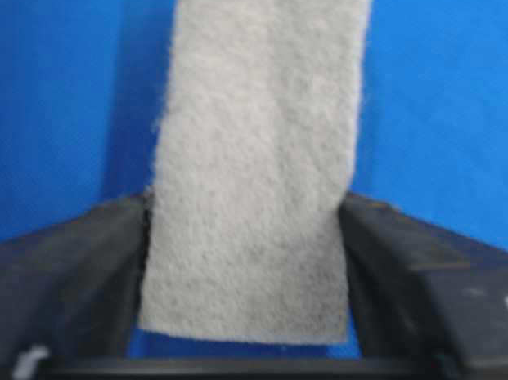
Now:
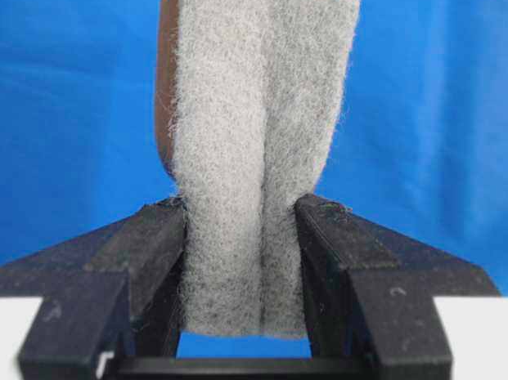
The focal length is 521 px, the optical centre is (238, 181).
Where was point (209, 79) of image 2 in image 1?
moved
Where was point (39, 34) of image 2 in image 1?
out of view
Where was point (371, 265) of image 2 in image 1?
on the gripper
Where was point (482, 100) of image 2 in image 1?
out of view
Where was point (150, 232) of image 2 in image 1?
on the gripper
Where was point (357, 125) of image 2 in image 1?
out of view
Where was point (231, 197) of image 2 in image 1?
moved
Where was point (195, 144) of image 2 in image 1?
moved
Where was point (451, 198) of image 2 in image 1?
out of view
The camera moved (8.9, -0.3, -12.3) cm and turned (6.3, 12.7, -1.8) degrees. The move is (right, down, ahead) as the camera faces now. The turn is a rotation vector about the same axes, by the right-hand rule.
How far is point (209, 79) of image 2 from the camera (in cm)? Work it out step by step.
Match in image 1: it moved, so can't triangulate
Estimated depth ~ 12.6 cm
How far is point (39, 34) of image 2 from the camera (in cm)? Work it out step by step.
Match in image 1: out of view, so can't triangulate
Estimated depth ~ 28.2 cm
